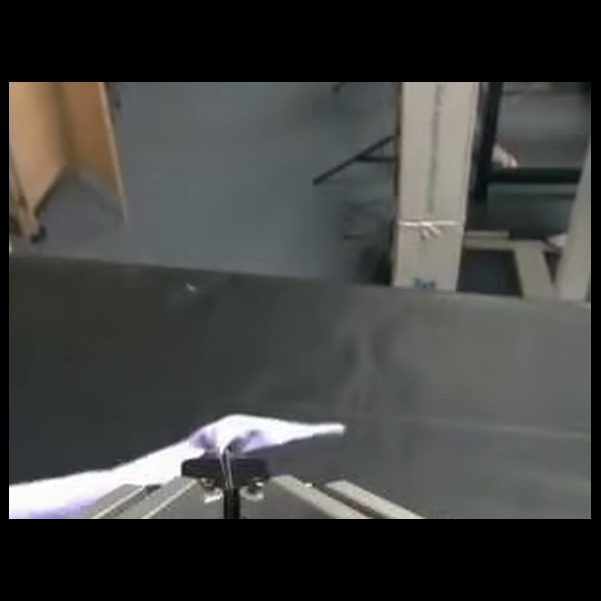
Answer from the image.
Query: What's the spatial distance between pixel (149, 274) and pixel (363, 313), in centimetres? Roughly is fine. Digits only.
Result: 18
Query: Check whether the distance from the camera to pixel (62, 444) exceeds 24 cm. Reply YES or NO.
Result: YES
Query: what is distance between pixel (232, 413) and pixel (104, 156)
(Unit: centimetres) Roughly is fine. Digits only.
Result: 211
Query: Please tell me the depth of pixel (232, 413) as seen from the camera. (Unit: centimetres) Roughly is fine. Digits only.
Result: 38
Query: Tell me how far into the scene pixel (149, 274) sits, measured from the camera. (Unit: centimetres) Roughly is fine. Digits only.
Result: 51
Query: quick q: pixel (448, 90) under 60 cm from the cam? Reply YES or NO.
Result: NO
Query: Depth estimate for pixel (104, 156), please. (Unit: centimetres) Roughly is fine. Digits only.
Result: 229
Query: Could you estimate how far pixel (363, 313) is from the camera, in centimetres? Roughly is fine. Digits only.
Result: 46
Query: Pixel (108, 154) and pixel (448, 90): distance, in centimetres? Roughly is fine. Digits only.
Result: 151
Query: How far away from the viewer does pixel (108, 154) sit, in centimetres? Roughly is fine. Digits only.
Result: 226
